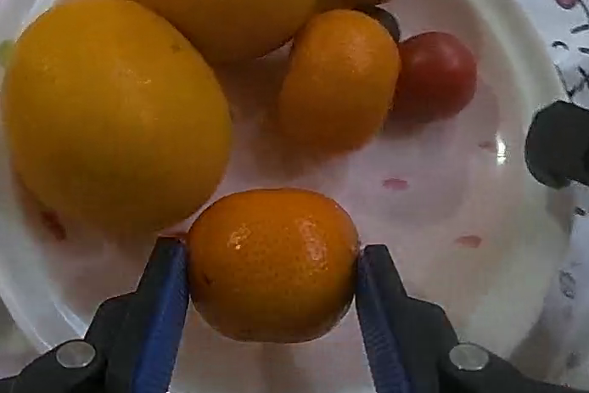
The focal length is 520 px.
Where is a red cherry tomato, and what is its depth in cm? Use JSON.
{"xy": [438, 73], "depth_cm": 16.6}
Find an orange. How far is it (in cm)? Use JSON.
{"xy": [118, 130], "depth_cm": 11.2}
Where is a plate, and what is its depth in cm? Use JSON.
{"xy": [476, 238], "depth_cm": 16.6}
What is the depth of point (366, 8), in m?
0.179
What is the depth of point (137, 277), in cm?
14.6
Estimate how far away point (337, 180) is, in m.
0.173
